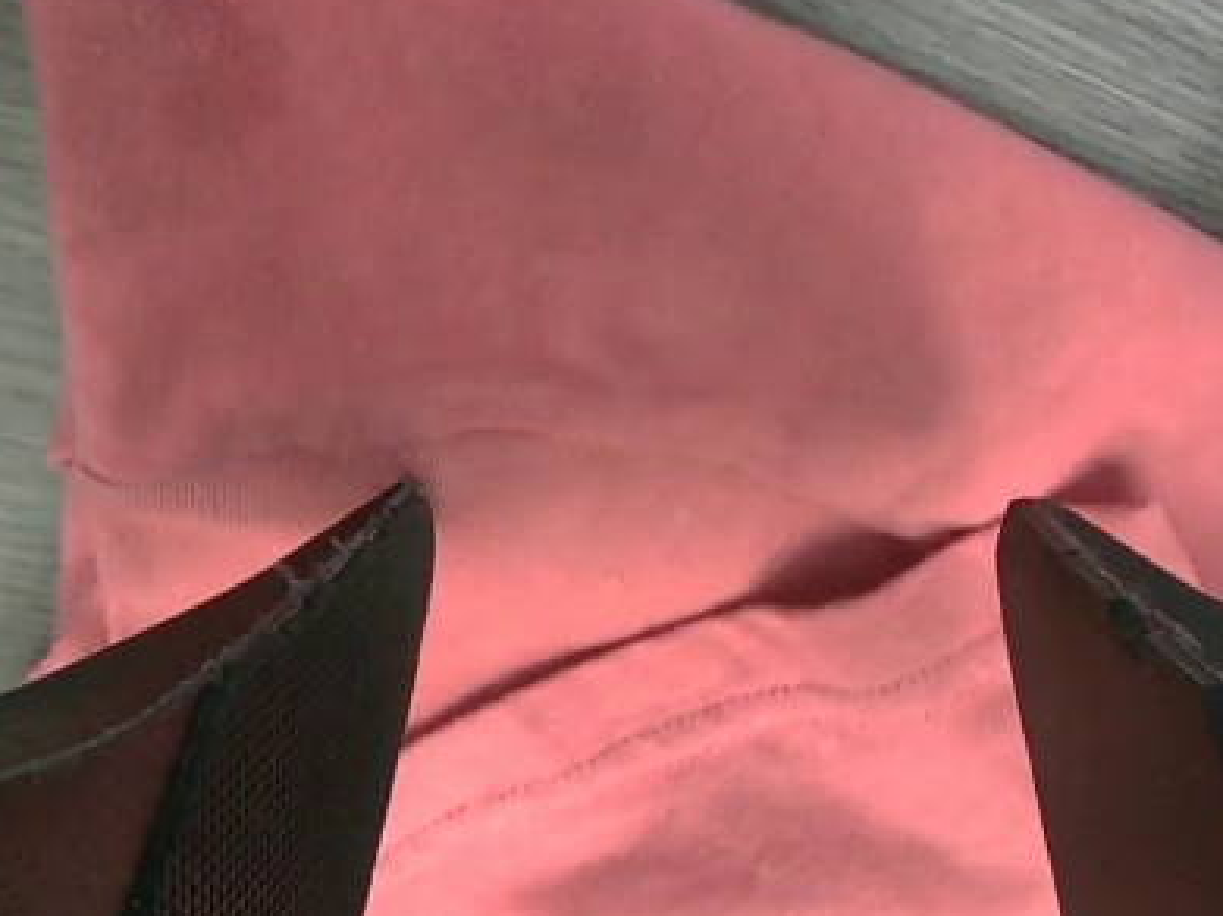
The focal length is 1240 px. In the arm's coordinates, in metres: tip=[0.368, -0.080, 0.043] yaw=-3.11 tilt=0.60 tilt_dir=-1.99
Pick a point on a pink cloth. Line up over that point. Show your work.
Pink cloth: at (688, 641)
Spot straight below the gripper: (691, 462)
Error right in the image ~ 0.000 m
Error up in the image ~ -0.030 m
Image right, in the arm's axes = (cos(yaw), sin(yaw)) = (cos(-3.11), sin(-3.11)) = (-1.000, -0.032)
Image up, in the arm's axes = (-sin(yaw), cos(yaw)) = (0.032, -1.000)
Move = error right * image right + error up * image up = 0.000 * (-1.000, -0.032) + (-0.030) * (0.032, -1.000) = (-0.001, 0.030) m
Target = tip + move = (0.368, -0.080) + (-0.001, 0.030) = (0.367, -0.050) m
Distance to move = sqrt((-0.001)**2 + 0.030**2) = 0.030 m
Already lined up (within 0.02 m)? 0.030 >= 0.02, so no
